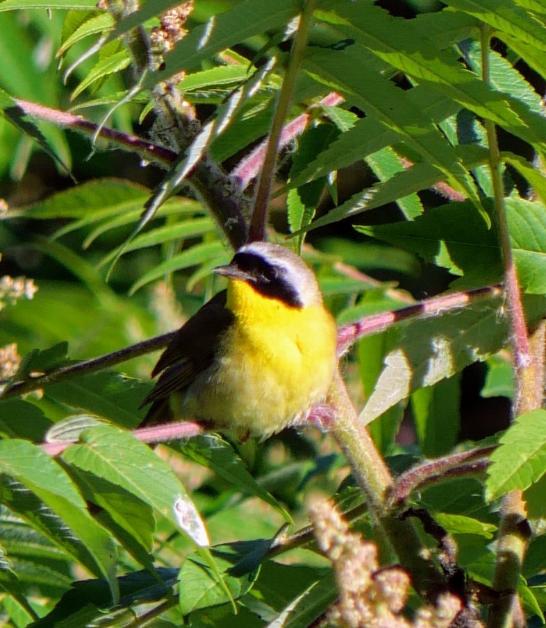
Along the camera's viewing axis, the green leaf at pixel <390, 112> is 430mm out.
